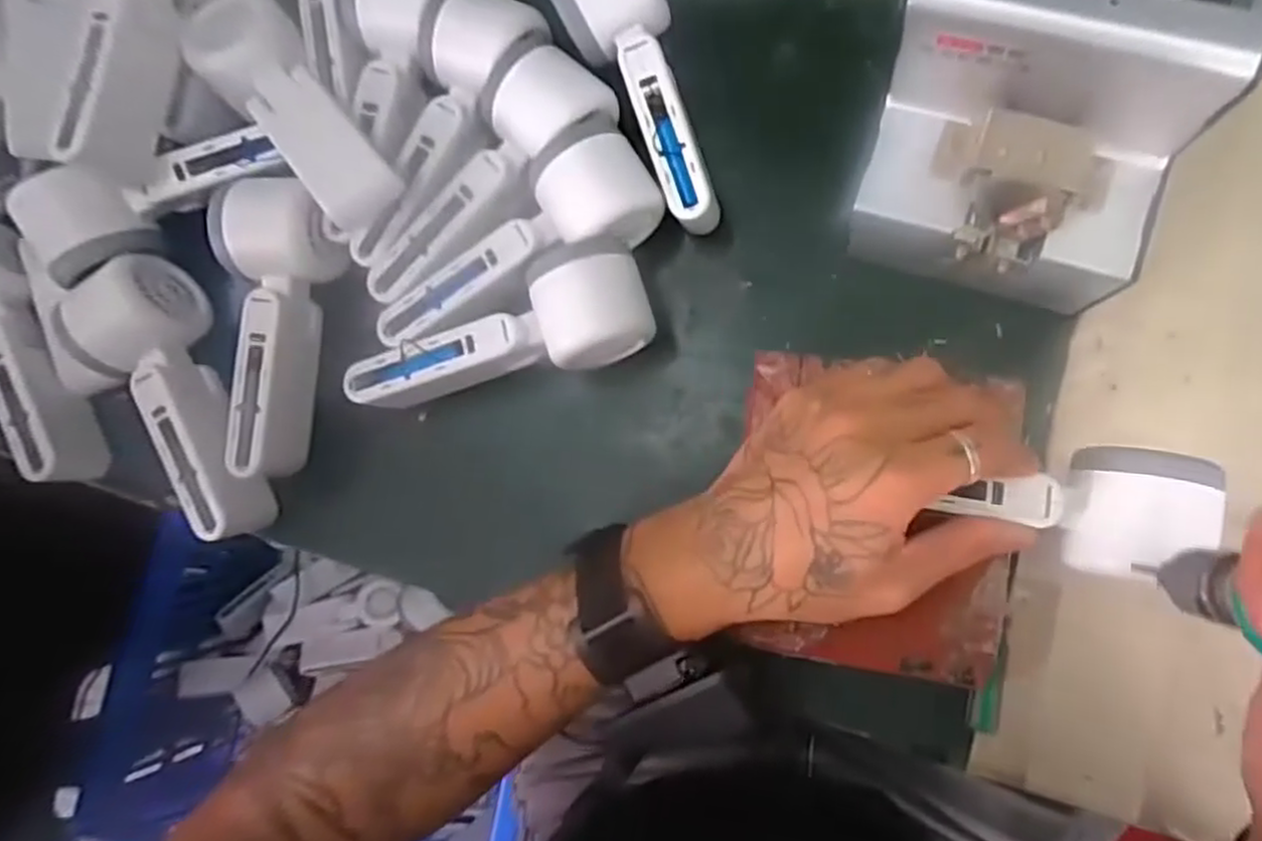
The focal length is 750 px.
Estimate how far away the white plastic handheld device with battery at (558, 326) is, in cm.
40.0
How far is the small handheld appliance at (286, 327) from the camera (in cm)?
40.8
